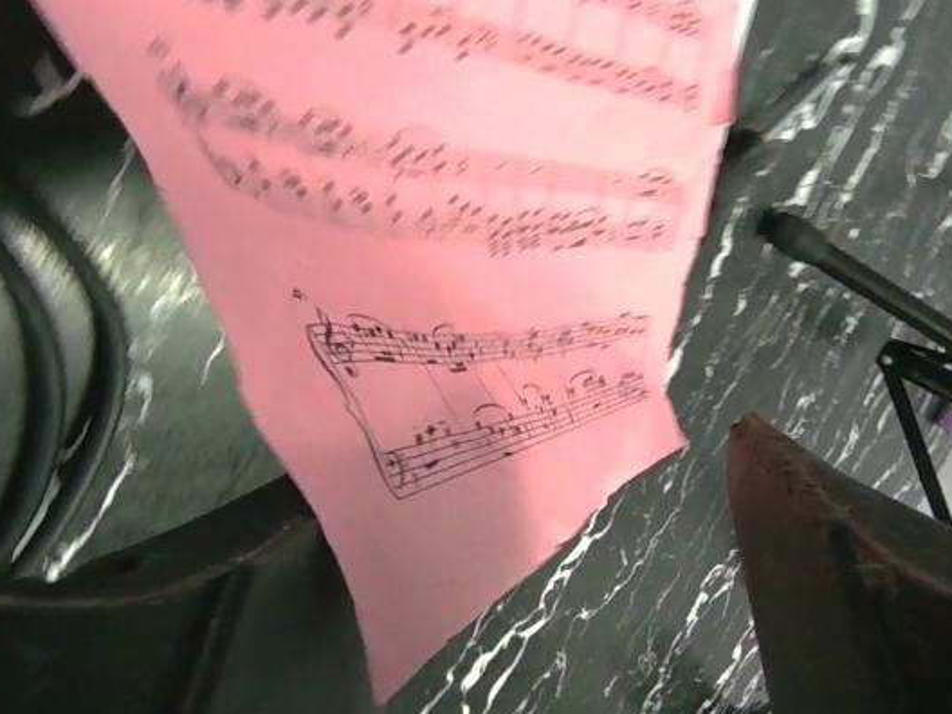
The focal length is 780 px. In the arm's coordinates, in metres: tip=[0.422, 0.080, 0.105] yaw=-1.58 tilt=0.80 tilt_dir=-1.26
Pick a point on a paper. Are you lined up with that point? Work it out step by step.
Paper: pixel (411, 73)
Where the gripper would land if lowered straight down: (360, 261)
Gap right in the picture ≈ 0.025 m
Gap up in the picture ≈ 0.040 m
Picture right, in the arm's axes = (cos(yaw), sin(yaw)) = (cos(-1.58), sin(-1.58)) = (-0.009, -1.000)
Picture up, in the arm's axes = (-sin(yaw), cos(yaw)) = (1.000, -0.009)
Move = gap right × picture right + gap up × picture up = 0.025 × (-0.009, -1.000) + 0.040 × (1.000, -0.009) = (0.040, -0.025) m
Target = tip + move = (0.422, 0.080) + (0.040, -0.025) = (0.462, 0.055) m
Distance to move = √(0.040² + (-0.025)²) = 0.047 m
Lined up (within 0.02 m)? 0.047 ≥ 0.02, so no
